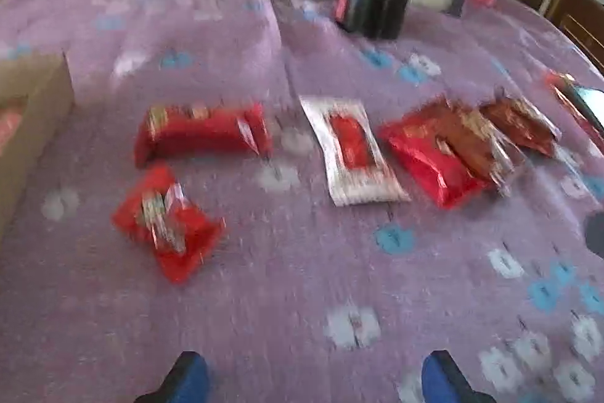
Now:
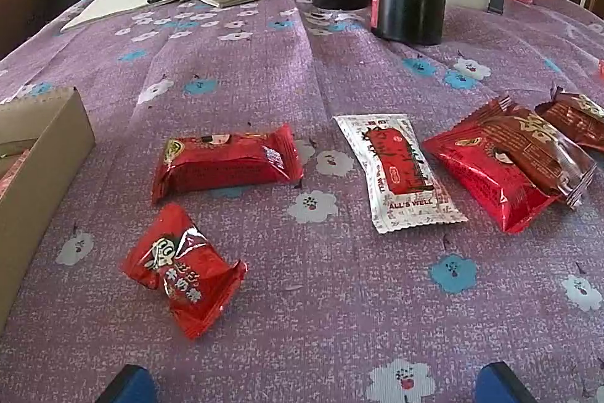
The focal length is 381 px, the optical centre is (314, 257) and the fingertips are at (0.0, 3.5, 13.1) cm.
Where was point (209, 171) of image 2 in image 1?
[188, 139]
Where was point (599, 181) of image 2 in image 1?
[529, 174]
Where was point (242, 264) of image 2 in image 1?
[222, 223]
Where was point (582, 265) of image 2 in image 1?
[507, 242]
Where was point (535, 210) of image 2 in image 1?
[468, 194]
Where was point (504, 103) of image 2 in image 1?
[449, 100]
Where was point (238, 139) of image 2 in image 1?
[215, 113]
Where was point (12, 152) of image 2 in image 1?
out of view
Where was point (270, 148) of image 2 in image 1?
[243, 123]
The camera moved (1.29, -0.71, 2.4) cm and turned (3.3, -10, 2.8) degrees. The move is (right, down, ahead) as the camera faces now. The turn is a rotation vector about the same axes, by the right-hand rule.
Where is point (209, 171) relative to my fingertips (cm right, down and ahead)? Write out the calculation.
Same point in image 1: (188, 139)
Lens distortion: too large to triangulate
Depth by eye: about 15.3 cm
Right of the camera: about -4.4 cm
Down from the camera: about -3.6 cm
Offset = (right, down, depth) - fingertips = (-4.4, -3.6, 15.3) - (0.0, 3.5, 13.1) = (-4.4, -7.1, 2.2) cm
Between the fingers? no
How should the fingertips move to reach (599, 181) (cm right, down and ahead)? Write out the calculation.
Same point in image 1: (529, 174)
Lens distortion: too large to triangulate
Depth by eye: about 16.7 cm
Right of the camera: about 16.0 cm
Down from the camera: about -4.2 cm
Offset = (right, down, depth) - fingertips = (16.0, -4.2, 16.7) - (0.0, 3.5, 13.1) = (16.0, -7.7, 3.6) cm
Between the fingers? no
